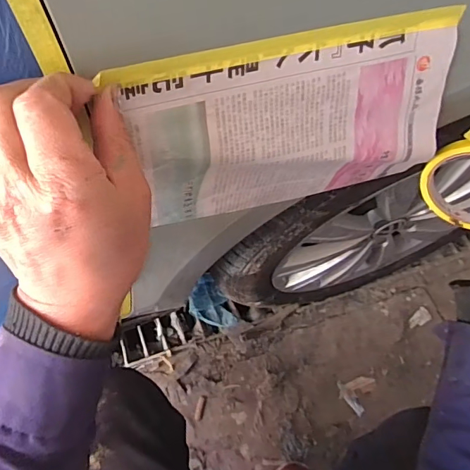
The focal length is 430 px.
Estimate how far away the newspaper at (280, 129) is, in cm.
35.4
